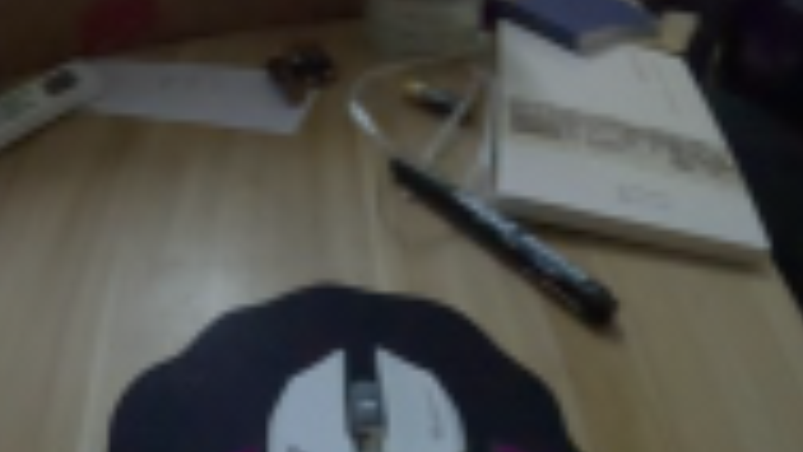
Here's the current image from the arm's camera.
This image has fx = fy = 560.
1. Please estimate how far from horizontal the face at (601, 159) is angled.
2°
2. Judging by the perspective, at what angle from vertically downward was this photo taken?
45°
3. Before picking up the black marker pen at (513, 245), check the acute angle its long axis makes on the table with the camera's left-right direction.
45°
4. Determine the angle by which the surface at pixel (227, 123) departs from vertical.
90°
